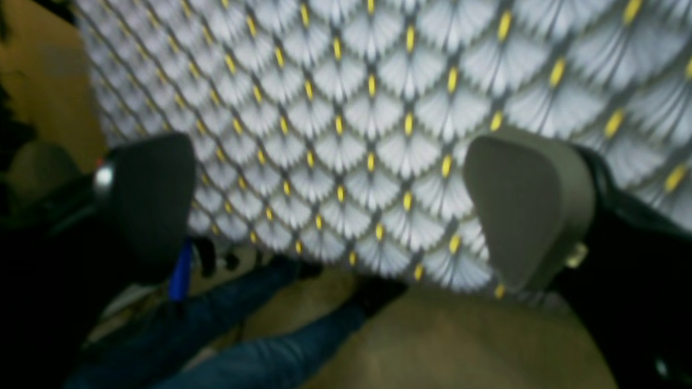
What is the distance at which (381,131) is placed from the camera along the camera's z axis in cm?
18.1

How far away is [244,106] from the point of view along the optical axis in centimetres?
22.6

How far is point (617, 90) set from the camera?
0.126m

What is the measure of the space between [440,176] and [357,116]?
5.1 cm

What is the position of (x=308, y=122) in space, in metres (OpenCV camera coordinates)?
(-0.021, -0.040, 0.203)

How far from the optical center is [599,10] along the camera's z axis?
0.399ft

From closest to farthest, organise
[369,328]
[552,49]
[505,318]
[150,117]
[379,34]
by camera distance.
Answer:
[552,49]
[379,34]
[150,117]
[505,318]
[369,328]

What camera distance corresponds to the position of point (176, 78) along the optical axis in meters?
0.253

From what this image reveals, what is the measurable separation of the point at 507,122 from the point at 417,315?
1127 mm

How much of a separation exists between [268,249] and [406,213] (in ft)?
0.354

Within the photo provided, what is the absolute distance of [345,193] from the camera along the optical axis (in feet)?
0.665

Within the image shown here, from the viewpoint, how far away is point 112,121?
308 millimetres

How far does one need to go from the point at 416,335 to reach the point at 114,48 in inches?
45.62

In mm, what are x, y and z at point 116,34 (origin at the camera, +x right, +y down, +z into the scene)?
(-178, -124, 277)

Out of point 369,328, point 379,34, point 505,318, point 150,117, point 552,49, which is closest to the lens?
point 552,49

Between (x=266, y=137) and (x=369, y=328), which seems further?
(x=369, y=328)

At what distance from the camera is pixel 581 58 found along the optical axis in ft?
0.424

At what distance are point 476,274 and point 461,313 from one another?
1009 millimetres

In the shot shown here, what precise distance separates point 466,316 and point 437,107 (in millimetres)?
1052

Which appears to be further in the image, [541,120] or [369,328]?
[369,328]

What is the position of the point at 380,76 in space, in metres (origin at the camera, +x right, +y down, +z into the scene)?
(0.016, -0.056, 0.173)

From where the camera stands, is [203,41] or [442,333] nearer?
[203,41]

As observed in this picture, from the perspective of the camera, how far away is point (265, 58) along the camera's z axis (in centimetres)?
20.8
